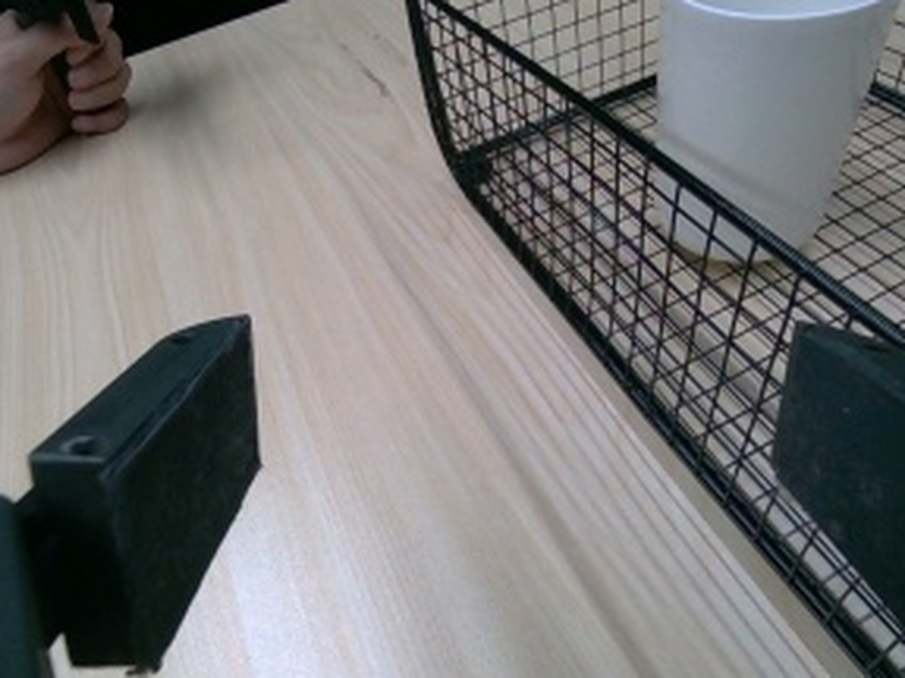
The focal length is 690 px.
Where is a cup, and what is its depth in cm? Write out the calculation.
Position in the image: (771, 70)
Endpoints: (662, 27), (863, 101)
Size in the image = √((863 − 662)² + (101 − 27)²) = 214 px
Actual size ≈ 6.7 cm
Distance from the camera = focal length × actual size / size in the image = 690 × 6.7 / 214 = 21.6 cm
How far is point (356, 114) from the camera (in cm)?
41.3
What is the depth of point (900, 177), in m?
0.297
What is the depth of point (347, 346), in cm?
28.5
